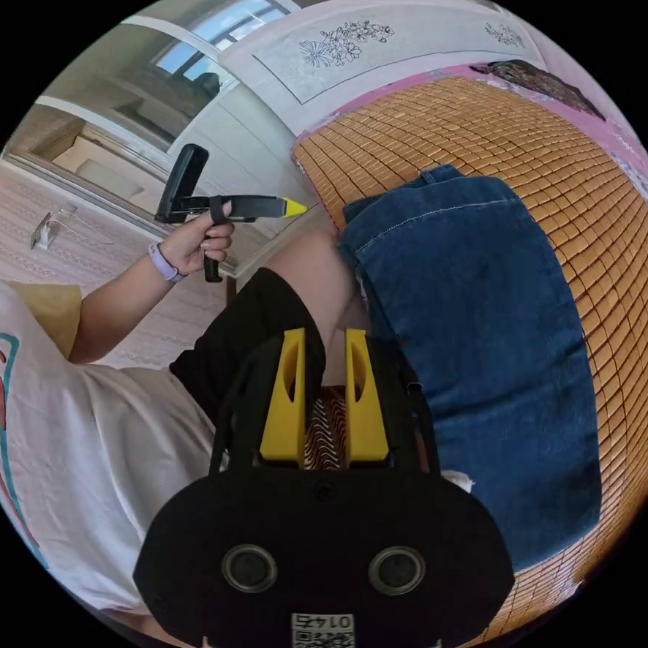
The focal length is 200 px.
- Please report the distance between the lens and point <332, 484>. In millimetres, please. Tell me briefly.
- The camera sees point <332, 484> at a depth of 44 millimetres.
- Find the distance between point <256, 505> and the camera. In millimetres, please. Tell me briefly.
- The estimated depth of point <256, 505> from the camera is 39 millimetres.
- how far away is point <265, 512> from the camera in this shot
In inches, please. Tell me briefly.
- Point <265, 512> is at a depth of 1.5 inches.
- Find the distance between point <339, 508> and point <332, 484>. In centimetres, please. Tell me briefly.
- Straight-line distance, point <339, 508> to point <332, 484>: 0.7 centimetres.
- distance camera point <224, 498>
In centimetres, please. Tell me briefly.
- The distance from the camera to point <224, 498> is 3.9 centimetres.
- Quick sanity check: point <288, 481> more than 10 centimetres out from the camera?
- No.
